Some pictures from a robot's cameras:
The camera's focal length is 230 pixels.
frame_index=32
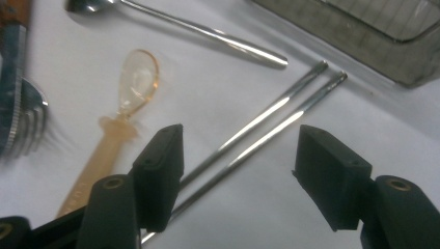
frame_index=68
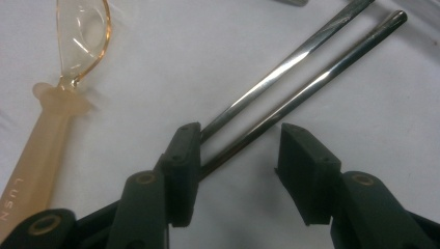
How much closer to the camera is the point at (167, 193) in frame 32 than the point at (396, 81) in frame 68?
1.4 inches
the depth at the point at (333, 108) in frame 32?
approx. 6.3 inches
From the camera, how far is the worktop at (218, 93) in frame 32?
approx. 6.4 inches
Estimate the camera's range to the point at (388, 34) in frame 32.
approx. 5.3 inches
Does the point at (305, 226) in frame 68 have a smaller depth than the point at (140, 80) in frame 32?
yes
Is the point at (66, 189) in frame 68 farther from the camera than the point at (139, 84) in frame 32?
no
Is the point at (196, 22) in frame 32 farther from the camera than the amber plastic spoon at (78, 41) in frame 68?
yes
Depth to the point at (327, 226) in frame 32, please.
approx. 5.7 inches
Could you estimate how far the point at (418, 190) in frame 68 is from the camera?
approx. 4.4 inches
